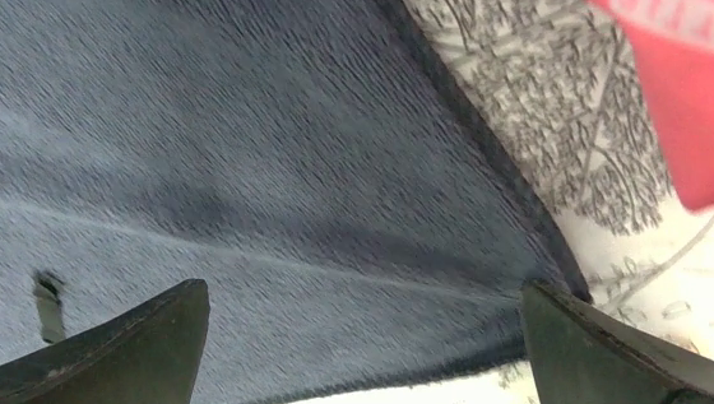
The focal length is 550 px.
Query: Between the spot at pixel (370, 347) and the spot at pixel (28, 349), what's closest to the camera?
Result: the spot at pixel (370, 347)
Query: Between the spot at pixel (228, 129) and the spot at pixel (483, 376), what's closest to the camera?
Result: the spot at pixel (228, 129)
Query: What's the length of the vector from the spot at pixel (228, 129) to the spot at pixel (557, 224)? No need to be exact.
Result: 89 mm
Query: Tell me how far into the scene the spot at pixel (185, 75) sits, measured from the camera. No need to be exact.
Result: 143 mm
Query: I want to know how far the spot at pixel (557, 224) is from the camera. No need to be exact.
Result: 139 mm
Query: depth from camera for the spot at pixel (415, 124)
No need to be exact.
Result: 132 mm
